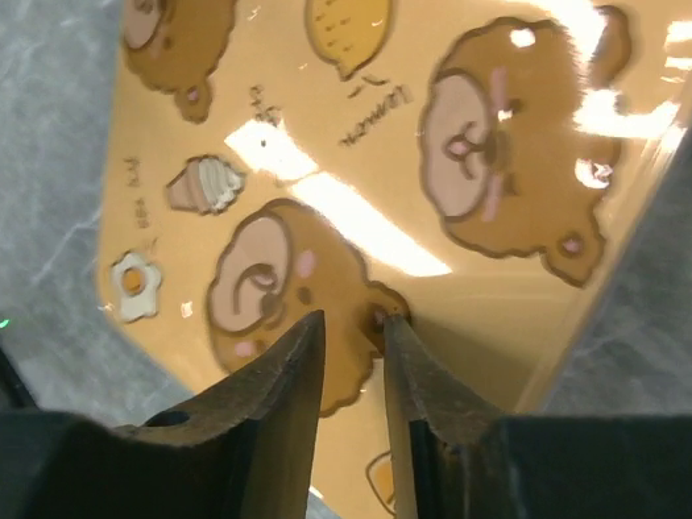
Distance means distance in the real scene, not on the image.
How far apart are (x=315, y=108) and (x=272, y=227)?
4.1 cm

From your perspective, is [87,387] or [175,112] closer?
[175,112]

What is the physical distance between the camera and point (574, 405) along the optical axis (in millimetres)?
188

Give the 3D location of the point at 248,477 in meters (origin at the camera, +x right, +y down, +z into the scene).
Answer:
(-0.013, 0.029, 0.070)

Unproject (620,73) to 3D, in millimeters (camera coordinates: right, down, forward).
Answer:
(57, -39, 105)

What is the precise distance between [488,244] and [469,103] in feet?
0.115

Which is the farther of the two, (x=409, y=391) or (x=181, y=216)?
(x=181, y=216)

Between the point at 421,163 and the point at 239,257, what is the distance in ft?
0.248

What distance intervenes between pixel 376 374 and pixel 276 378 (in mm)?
66

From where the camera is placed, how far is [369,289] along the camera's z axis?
15.2cm

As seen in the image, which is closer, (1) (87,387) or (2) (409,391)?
(2) (409,391)

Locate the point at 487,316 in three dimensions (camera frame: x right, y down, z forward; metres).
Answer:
(0.037, 0.015, 0.133)

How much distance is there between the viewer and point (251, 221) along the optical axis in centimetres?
17.3

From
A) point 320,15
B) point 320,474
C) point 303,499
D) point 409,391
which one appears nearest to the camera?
point 409,391

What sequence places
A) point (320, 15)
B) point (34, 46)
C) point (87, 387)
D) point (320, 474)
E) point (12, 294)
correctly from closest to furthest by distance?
point (320, 15) → point (320, 474) → point (34, 46) → point (87, 387) → point (12, 294)

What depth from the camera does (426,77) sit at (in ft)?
0.429

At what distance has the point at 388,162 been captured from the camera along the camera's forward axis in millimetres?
141

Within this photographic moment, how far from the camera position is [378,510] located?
166 mm

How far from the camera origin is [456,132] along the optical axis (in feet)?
0.423

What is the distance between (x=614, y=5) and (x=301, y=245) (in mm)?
104

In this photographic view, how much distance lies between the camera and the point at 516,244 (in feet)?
0.410

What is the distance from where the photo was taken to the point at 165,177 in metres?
0.192

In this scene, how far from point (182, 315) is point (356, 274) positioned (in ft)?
0.278
